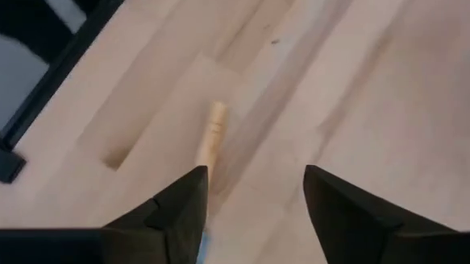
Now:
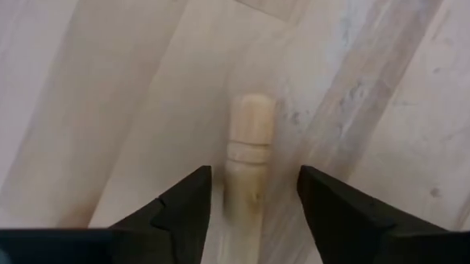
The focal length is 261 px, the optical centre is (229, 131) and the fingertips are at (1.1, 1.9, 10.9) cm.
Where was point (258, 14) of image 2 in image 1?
[227, 69]
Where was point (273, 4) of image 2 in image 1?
[235, 66]
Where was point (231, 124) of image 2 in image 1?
[207, 113]
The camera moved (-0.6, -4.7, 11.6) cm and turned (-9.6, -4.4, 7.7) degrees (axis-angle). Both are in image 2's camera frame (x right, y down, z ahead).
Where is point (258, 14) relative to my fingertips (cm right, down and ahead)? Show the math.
Same point in image 1: (227, 69)
Lens distortion: small
Without the rotation = (227, 69) rotated by (9.6, 4.4, -7.7) degrees = (236, 20)
Shift in x = 236 - 258 = -22 px
Pixels from centre = 236 - 229 = 7 px
Depth = (focal length * move right - pixels from centre * move ahead) / shift = (261 * (-0.6) - 7 * 11.6) / (-22) = (-156.6 - 81.2) / (-22) = -237.8 / (-22) = 10.8 cm
Right of the camera = (x - centre x) * depth / focal length = (258 - 229) * 10.8 / 261 = 1.2 cm
Down from the camera = (y - centre y) * depth / focal length = (14 - 131) * 10.8 / 261 = -4.8 cm
From the fingertips = (right, down, depth) - fingertips = (1.2, -4.8, 10.8) - (1.1, 1.9, 10.9) = (0.1, -6.7, -0.1) cm
Between the fingers? no
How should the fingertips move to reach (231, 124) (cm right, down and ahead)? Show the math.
Same point in image 1: (207, 113)
Lens distortion: small
Without the rotation = (207, 113) rotated by (9.6, 4.4, -7.7) degrees = (222, 70)
Shift in y = 70 - 124 = -54 px
Pixels from centre = 70 - 131 = -61 px
Depth = (focal length * move down - pixels from centre * move ahead) / shift = (261 * (-4.7) - (-61) * 11.6) / (-54) = (-1226.7 - (-707.6)) / (-54) = -519.1 / (-54) = 9.6 cm
Right of the camera = (x - centre x) * depth / focal length = (231 - 229) * 9.6 / 261 = 0.1 cm
Down from the camera = (y - centre y) * depth / focal length = (124 - 131) * 9.6 / 261 = -0.3 cm
From the fingertips = (right, down, depth) - fingertips = (0.1, -0.3, 9.6) - (1.1, 1.9, 10.9) = (-1.0, -2.2, -1.3) cm
Between the fingers? no
